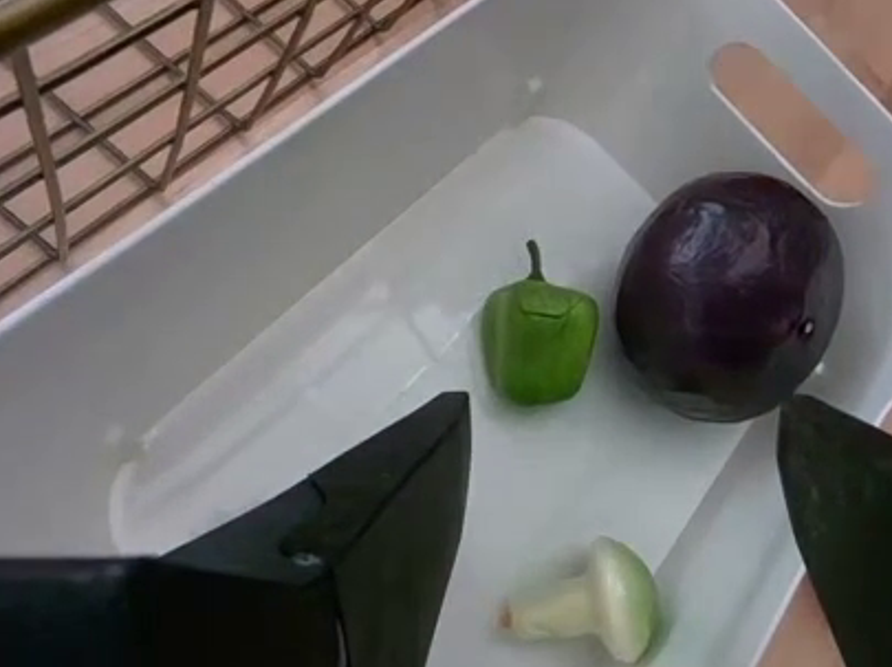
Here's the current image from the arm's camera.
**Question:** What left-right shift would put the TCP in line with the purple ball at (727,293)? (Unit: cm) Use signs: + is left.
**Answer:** -3.3

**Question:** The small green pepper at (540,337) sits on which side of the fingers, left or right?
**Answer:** left

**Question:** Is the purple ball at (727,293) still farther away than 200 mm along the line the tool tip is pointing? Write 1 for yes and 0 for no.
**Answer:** 0

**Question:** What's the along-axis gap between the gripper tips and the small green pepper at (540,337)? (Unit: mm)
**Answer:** 75

